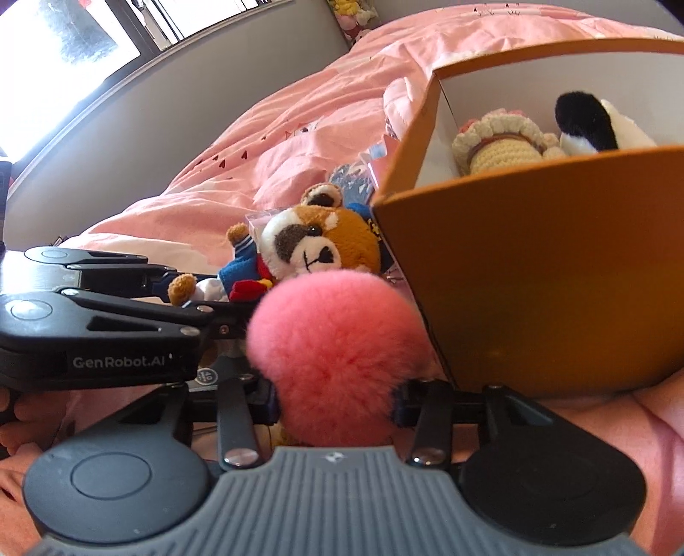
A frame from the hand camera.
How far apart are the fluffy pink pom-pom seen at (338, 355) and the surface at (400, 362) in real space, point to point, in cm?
Straight line: 2.0 centimetres.
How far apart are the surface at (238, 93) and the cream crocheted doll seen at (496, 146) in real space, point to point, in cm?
Straight line: 156.0 centimetres.
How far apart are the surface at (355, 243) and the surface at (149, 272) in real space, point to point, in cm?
Straight line: 12.0 centimetres.
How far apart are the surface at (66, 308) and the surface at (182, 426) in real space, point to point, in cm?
Straight line: 6.6 centimetres.
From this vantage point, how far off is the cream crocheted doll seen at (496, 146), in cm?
About 16.0 centimetres.
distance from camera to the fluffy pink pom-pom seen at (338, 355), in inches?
I'd say 3.9 inches.
